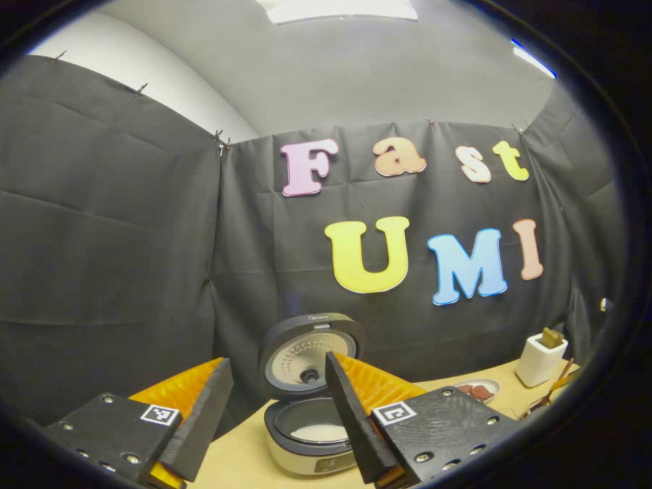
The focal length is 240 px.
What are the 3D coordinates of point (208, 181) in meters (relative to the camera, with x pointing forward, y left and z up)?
(1.060, 0.603, 0.381)

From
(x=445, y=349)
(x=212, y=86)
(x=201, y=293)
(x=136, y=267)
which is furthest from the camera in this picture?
(x=212, y=86)

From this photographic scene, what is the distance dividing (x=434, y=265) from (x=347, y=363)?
33.18 inches

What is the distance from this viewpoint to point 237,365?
88.0 cm

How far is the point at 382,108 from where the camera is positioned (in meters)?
2.231

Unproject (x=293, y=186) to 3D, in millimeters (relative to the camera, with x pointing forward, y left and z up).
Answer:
(1073, 150, 316)

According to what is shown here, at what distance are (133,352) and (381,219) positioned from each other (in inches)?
43.53

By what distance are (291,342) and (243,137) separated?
2719 millimetres

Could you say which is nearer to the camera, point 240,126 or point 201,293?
point 201,293

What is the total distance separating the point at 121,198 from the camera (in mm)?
564

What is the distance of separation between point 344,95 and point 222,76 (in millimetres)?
1404

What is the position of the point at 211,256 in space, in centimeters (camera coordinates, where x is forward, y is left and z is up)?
(101.0, 54.0, -7.0)

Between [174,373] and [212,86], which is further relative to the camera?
[212,86]

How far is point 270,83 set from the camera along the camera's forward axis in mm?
1966

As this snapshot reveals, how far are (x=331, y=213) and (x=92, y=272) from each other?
954mm

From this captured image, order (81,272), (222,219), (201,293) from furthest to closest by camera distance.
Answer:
1. (222,219)
2. (201,293)
3. (81,272)

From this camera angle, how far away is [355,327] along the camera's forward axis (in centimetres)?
45.4

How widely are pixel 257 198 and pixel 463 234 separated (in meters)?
0.979

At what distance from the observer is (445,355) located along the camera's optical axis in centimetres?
76.5

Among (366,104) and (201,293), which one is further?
(366,104)

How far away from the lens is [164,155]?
786 mm

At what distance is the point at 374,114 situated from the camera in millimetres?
2353

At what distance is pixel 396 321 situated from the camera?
83.8 cm
